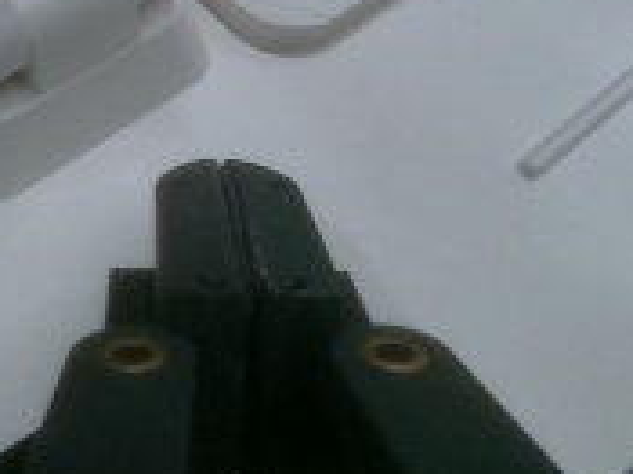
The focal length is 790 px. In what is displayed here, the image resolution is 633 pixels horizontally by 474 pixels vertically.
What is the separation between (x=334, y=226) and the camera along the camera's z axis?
0.405 ft

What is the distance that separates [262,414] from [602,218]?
7.7 centimetres

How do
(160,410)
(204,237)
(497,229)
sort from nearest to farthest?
(160,410), (204,237), (497,229)

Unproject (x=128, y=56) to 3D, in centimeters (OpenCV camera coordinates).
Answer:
(-2.8, -2.7, 11.4)

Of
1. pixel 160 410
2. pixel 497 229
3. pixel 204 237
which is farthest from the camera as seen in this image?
pixel 497 229

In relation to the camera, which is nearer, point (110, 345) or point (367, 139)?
point (110, 345)

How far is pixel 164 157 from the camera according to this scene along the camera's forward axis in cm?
12.2

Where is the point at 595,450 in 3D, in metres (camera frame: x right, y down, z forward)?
(0.035, 0.028, 0.116)

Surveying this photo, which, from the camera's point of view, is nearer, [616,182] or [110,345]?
[110,345]

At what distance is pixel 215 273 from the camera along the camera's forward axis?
79mm

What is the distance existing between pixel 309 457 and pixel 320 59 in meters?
0.079

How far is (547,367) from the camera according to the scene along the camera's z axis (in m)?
0.120

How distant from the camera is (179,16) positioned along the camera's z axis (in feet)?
0.386

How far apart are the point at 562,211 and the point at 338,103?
3.8 cm

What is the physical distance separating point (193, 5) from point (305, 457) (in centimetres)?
8.9

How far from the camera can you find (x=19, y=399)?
101 millimetres

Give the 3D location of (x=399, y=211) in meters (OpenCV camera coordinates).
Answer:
(0.012, -0.004, 0.127)

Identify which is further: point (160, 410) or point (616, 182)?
point (616, 182)

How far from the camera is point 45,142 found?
0.367 ft

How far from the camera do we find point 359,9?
14.0 cm

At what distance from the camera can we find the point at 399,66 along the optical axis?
0.456 ft

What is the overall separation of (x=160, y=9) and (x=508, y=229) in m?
0.063

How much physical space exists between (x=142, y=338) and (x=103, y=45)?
56mm
